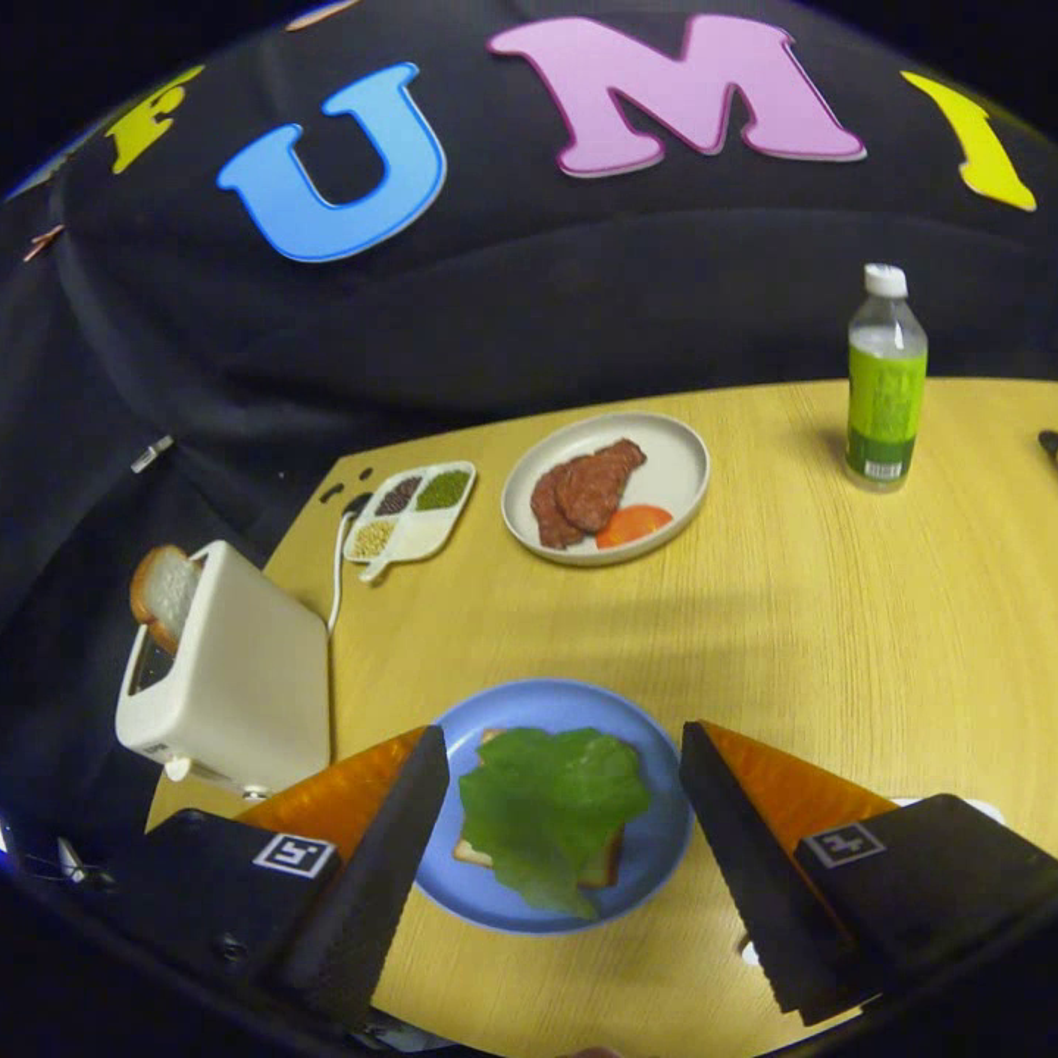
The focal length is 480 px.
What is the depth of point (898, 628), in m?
0.280
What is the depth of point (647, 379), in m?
0.598
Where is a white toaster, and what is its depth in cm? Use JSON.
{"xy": [224, 707], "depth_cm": 26.2}
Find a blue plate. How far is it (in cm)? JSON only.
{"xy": [537, 703], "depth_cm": 31.9}
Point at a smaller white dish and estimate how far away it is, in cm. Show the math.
Location: (667, 482)
Edge pixels: (504, 520), (708, 459)
Span in pixels = √((708 - 504)² + (520 - 459)²) = 213 px
Actual span ≈ 21.5 cm
Depth = focal length · actual span / span in pixels = 480 · 21.5 / 213 = 48.5 cm
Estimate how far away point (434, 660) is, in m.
0.400
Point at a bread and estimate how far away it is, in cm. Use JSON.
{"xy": [165, 578], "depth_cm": 29.7}
